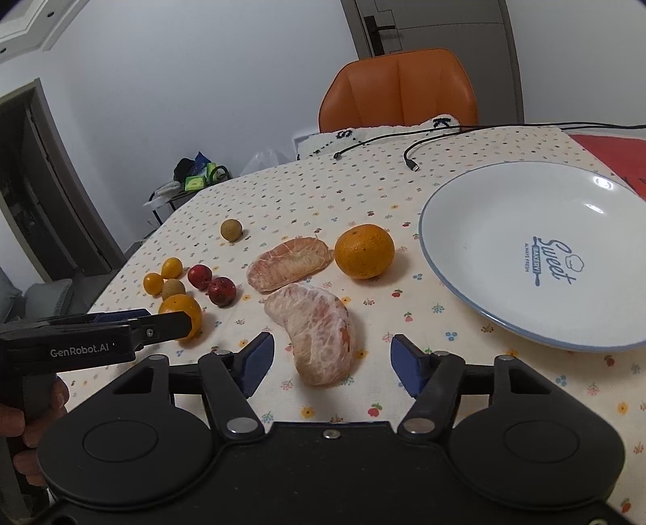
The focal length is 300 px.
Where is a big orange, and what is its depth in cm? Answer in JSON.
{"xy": [364, 252], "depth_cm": 20.7}
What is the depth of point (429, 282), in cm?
20.6
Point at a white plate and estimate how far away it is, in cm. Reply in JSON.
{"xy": [541, 246], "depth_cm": 18.9}
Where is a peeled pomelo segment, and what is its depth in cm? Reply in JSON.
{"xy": [315, 318], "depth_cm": 18.7}
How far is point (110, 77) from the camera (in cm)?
143.6
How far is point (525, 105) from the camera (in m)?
1.236
